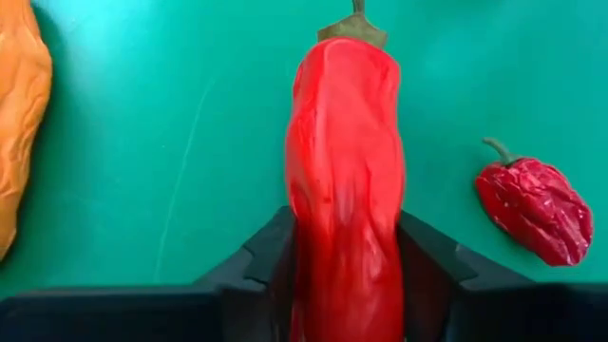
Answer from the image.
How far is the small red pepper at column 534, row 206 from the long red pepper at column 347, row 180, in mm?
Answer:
Best guess: 71 millimetres.
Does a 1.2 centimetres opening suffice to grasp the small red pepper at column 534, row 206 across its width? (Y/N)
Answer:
N
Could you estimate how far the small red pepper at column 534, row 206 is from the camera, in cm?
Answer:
The camera is 10.6 centimetres from the small red pepper at column 534, row 206.
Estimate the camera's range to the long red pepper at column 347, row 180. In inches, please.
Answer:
The depth is 3.5 inches.
